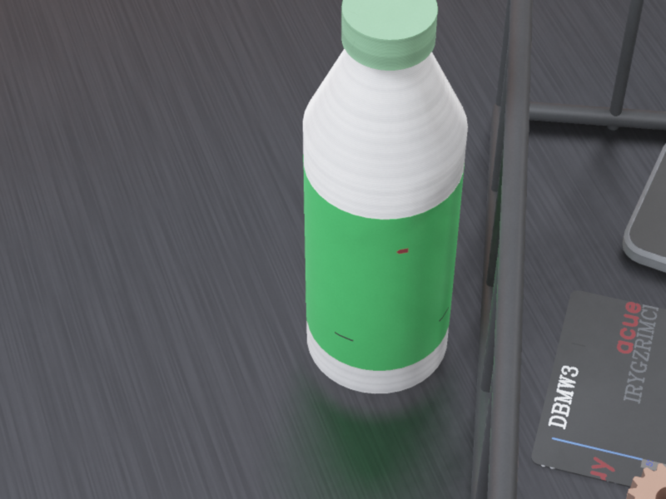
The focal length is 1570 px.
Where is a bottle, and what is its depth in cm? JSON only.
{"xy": [382, 200], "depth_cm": 52.1}
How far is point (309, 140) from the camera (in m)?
0.53
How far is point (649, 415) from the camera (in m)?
0.60
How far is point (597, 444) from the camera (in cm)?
59.0
